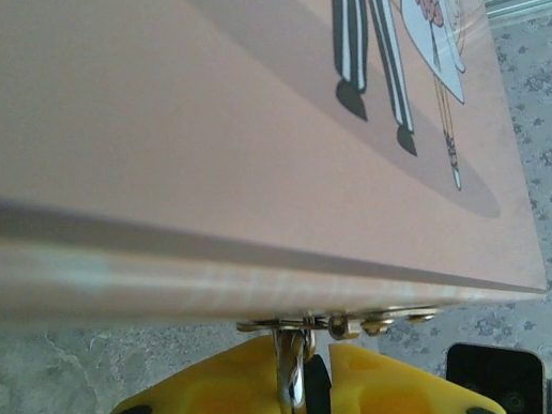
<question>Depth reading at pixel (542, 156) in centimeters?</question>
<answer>58.7 cm</answer>
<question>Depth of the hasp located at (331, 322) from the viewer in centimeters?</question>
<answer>7.4 cm</answer>
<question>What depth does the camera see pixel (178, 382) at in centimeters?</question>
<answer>7.0 cm</answer>
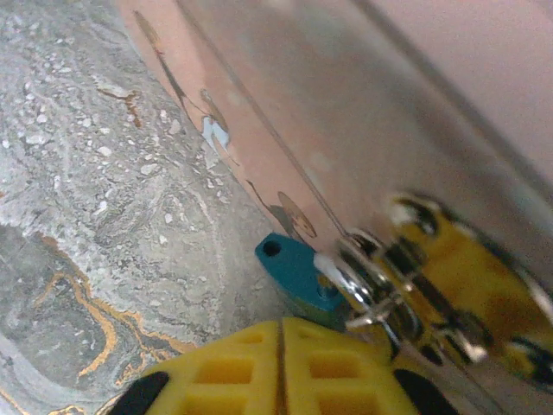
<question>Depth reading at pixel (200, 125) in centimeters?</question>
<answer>11.0 cm</answer>
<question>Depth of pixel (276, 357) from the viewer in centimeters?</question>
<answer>7.1 cm</answer>
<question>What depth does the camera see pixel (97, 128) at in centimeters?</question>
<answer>11.3 cm</answer>
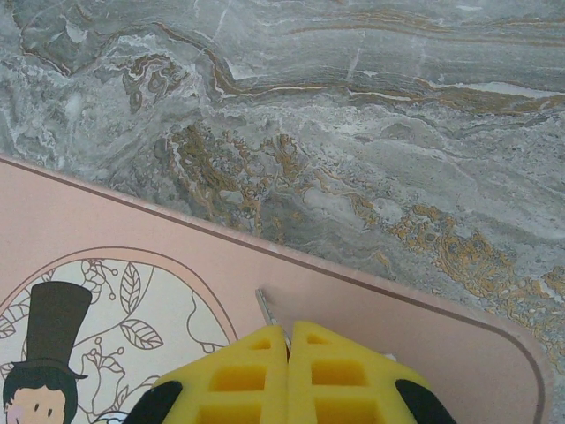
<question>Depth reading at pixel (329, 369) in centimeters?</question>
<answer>7.2 cm</answer>
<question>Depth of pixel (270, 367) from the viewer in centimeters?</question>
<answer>7.0 cm</answer>
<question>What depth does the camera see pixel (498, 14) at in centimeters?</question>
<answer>20.3 cm</answer>
